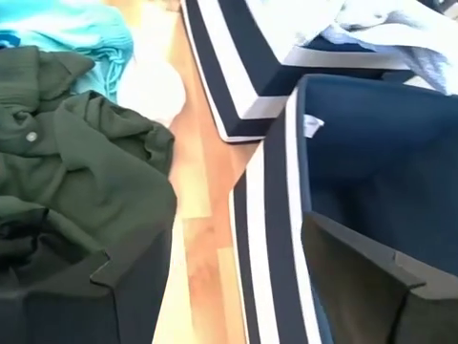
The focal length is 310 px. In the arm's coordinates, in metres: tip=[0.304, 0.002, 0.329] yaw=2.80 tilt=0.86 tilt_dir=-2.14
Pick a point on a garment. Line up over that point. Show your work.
Garment: at (22, 147)
Going straight down, the gripper lands at: (153, 300)
Error right in the picture ≈ -0.173 m
Error up in the picture ≈ 0.155 m
Picture right, in the arm's axes = (cos(yaw), sin(yaw)) = (cos(2.80), sin(2.80)) = (-0.942, 0.335)
Picture up, in the arm's axes = (-sin(yaw), cos(yaw)) = (-0.335, -0.942)
Move = error right * picture right + error up * picture up = -0.173 * (-0.942, 0.335) + 0.155 * (-0.335, -0.942) = (0.111, -0.204) m
Target = tip + move = (0.304, 0.002) + (0.111, -0.204) = (0.415, -0.202) m
Length of the move = sqrt(0.111^2 + (-0.204)^2) = 0.232 m
Lined up to begin with (within 0.02 m)? 0.232 >= 0.02, so no
